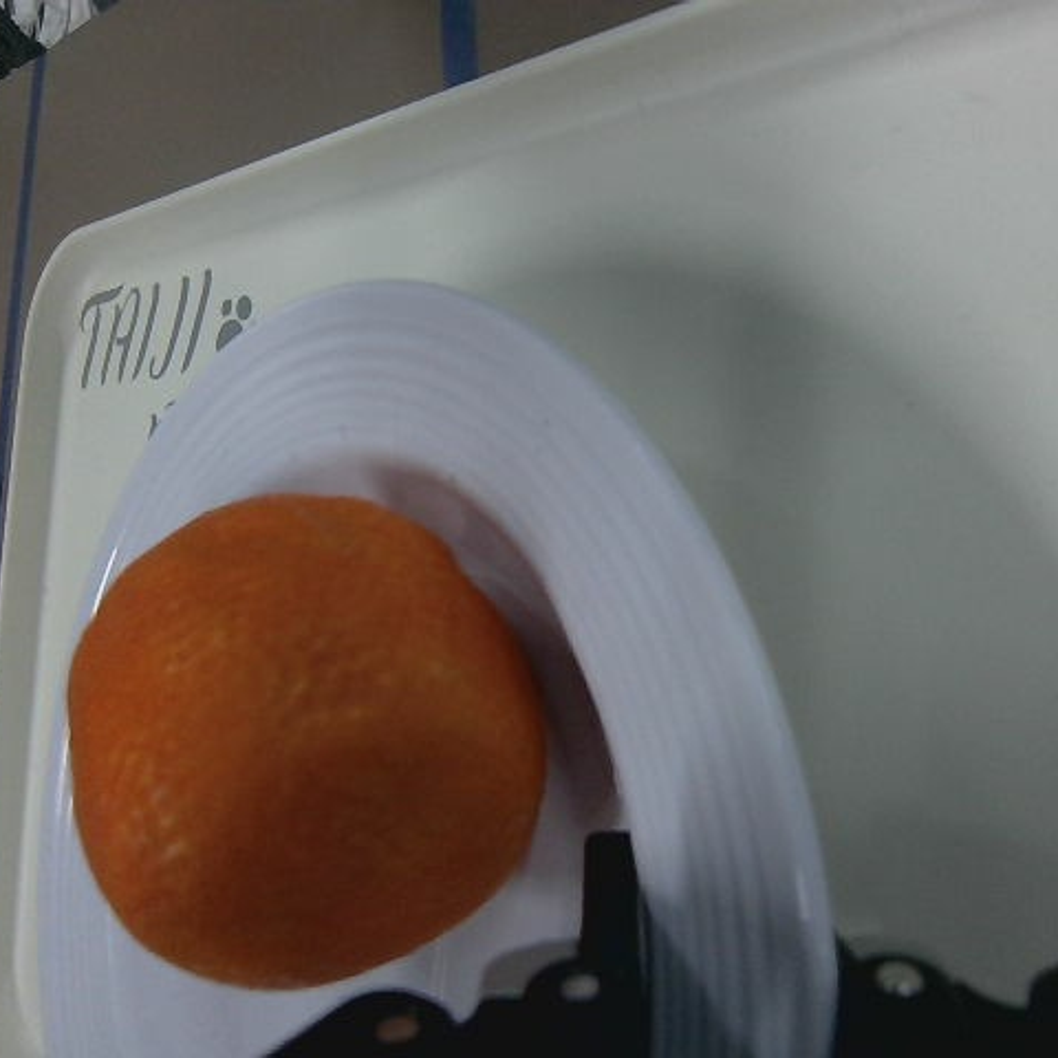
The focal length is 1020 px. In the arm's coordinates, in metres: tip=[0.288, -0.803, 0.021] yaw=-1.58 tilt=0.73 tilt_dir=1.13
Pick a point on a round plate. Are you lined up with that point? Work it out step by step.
Round plate: at (404, 395)
Spot straight below the gripper: (720, 895)
Error right in the picture ~ -0.021 m
Error up in the picture ~ 0.079 m
Picture right, in the arm's axes = (cos(yaw), sin(yaw)) = (cos(-1.58), sin(-1.58)) = (-0.009, -1.000)
Picture up, in the arm's axes = (-sin(yaw), cos(yaw)) = (1.000, -0.009)
Move = error right * picture right + error up * picture up = -0.021 * (-0.009, -1.000) + 0.079 * (1.000, -0.009) = (0.079, 0.020) m
Goal = tip + move = (0.288, -0.803) + (0.079, 0.020) = (0.367, -0.783) m
Length of the move = sqrt(0.079**2 + 0.020**2) = 0.081 m
Lined up (within 0.02 m)? 0.081 >= 0.02, so no
